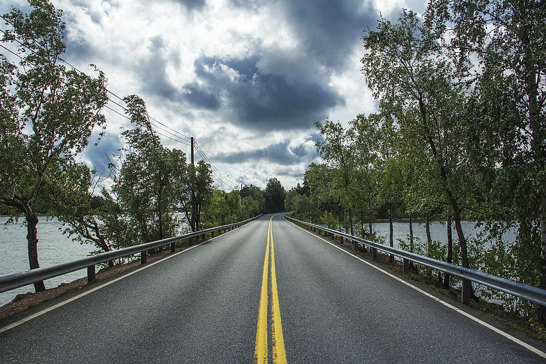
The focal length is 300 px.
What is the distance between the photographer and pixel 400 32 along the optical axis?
382 inches

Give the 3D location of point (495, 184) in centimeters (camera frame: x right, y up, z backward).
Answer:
(441, -5, -603)

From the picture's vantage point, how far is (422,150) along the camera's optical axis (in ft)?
31.5

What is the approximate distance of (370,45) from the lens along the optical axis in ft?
33.2

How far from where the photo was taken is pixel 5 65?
383 inches

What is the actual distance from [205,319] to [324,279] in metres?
3.85

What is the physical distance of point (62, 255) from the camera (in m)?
30.4

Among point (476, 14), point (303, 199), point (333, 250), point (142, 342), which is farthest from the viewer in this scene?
point (303, 199)

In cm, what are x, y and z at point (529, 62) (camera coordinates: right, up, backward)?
(477, 222, -567)

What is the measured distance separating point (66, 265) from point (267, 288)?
4.46m

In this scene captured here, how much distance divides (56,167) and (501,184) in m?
13.3

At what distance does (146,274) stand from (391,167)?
1228 cm

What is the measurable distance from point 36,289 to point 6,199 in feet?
10.8

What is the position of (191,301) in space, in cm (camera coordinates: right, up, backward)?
(-156, -230, -584)

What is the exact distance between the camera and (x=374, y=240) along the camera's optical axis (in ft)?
59.9

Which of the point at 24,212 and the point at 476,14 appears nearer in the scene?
the point at 476,14

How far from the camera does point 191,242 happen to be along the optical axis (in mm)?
16562

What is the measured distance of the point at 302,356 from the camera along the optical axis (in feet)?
11.7

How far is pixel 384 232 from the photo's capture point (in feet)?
144

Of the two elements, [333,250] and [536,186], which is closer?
[536,186]

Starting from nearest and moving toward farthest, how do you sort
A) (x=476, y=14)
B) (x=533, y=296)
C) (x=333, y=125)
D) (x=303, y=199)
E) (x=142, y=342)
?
(x=142, y=342) → (x=533, y=296) → (x=476, y=14) → (x=333, y=125) → (x=303, y=199)

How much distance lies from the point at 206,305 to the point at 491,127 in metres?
6.59

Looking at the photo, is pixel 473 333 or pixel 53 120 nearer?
pixel 473 333
